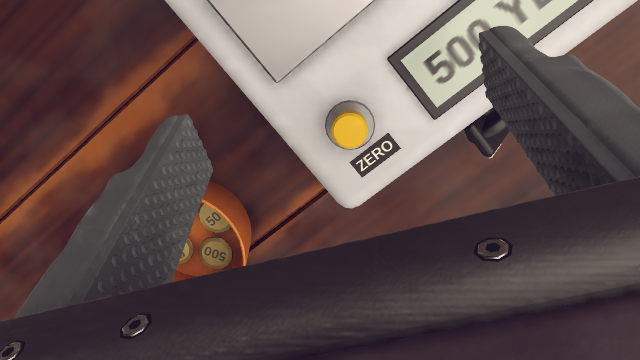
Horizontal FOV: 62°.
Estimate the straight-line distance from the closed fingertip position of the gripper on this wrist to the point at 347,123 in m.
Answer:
0.076

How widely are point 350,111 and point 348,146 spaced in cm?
1.7

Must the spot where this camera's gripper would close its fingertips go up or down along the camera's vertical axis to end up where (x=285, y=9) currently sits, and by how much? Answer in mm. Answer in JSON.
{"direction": "up", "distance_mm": 56}

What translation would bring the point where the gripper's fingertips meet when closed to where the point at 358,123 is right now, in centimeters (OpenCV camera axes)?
(1.3, -0.2, 7.5)

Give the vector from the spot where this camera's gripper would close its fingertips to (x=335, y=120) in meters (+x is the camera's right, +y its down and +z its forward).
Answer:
(0.002, -0.003, 0.076)

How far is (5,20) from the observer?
35.7 centimetres

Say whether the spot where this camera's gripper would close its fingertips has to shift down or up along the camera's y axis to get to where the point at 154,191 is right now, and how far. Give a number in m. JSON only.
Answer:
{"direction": "down", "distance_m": 0.029}

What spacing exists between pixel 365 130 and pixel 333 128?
1.6cm

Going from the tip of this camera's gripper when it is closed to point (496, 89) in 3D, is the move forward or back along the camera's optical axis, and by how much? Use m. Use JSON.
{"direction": "back", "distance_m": 0.023}

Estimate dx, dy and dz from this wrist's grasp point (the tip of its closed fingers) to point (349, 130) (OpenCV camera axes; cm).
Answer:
(0.9, 0.2, 7.6)

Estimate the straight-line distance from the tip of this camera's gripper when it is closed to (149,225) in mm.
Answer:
77

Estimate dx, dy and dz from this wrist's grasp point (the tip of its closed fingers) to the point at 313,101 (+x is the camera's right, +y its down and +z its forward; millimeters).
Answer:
(-9, -15, 89)

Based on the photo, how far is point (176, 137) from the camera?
17.0 cm

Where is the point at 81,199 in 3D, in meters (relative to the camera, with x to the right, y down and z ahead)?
(-0.178, 0.015, 0.394)

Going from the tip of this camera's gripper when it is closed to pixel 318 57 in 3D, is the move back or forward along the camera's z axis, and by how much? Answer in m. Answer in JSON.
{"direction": "forward", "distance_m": 0.082}

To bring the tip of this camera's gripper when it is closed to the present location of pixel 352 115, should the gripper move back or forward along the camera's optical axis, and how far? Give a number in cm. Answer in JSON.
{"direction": "forward", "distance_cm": 7.4}

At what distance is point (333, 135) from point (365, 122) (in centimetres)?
1.7

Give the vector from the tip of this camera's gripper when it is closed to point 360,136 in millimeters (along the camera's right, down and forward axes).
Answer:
(14, 4, 77)

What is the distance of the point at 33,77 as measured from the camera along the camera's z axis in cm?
36.8

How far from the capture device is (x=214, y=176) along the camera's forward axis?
0.380 m
